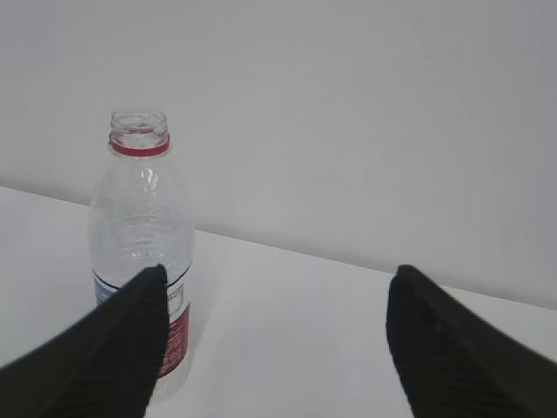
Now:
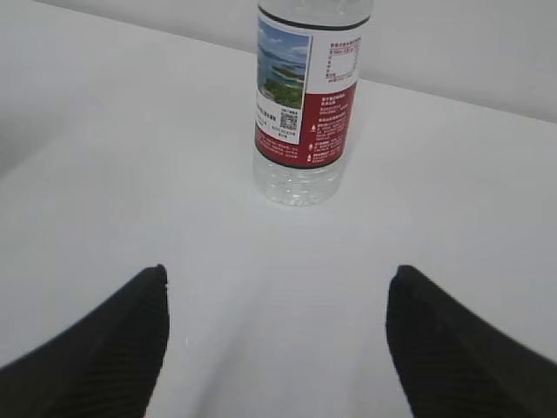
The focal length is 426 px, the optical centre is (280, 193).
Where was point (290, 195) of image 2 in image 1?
hidden
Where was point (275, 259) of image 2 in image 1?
out of view
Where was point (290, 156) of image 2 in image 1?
hidden
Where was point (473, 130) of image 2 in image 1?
[309, 288]
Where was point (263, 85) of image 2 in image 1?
hidden
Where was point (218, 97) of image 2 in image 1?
[74, 276]
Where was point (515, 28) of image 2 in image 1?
[333, 202]
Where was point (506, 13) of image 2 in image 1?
[325, 192]
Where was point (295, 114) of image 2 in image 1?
hidden
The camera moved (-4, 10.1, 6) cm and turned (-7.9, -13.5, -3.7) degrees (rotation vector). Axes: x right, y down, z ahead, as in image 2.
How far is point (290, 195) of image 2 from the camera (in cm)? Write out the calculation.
Same point in image 1: hidden, so can't triangulate
Depth ≈ 29.2 cm
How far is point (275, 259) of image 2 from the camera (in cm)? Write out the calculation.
Same point in image 1: out of view, so can't triangulate
Depth ≈ 26.0 cm
